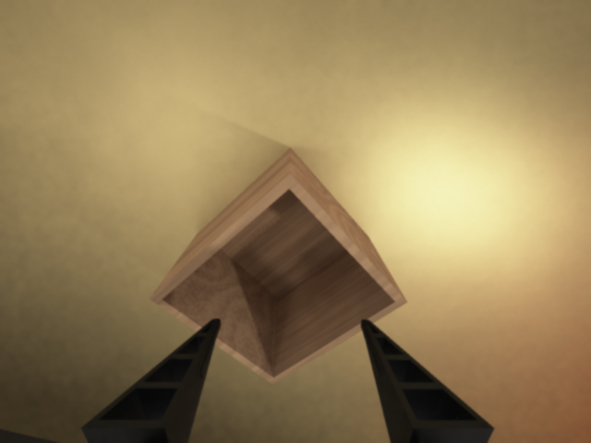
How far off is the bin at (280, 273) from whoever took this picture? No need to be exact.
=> about 24 centimeters
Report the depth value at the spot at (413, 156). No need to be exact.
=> about 20 centimeters
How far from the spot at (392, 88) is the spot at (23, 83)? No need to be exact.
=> about 25 centimeters
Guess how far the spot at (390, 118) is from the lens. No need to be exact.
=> about 19 centimeters
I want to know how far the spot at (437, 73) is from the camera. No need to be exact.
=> about 18 centimeters
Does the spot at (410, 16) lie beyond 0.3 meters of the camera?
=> no
